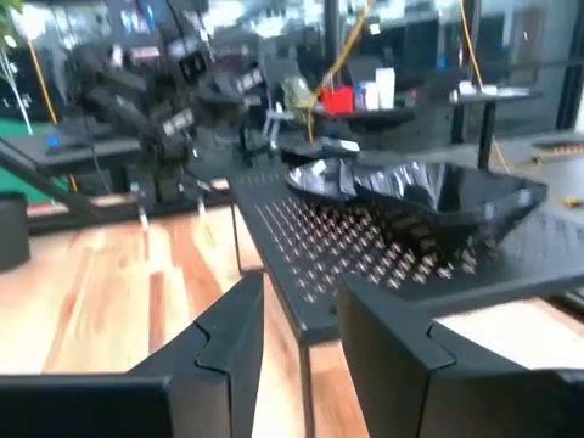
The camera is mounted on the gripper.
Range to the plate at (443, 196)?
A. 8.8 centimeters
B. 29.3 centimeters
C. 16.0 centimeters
B. 29.3 centimeters

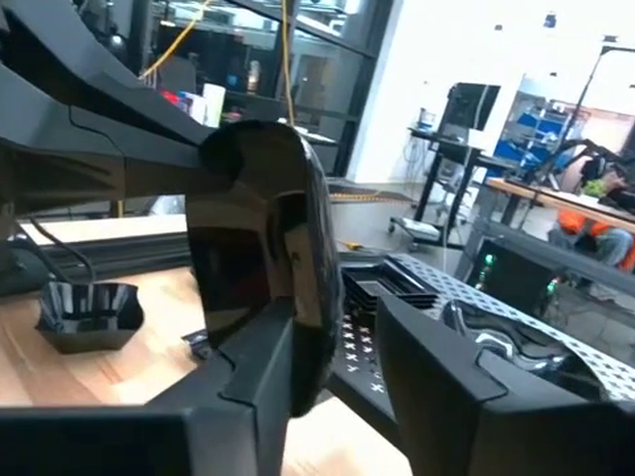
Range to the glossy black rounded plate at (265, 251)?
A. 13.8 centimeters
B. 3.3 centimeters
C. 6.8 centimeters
A. 13.8 centimeters

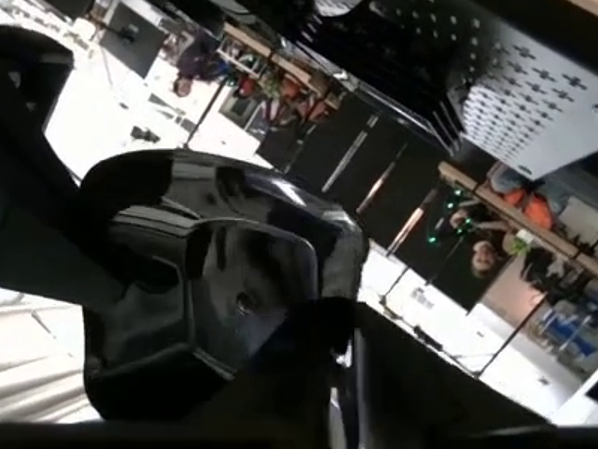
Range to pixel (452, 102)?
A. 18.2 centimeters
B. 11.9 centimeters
A. 18.2 centimeters

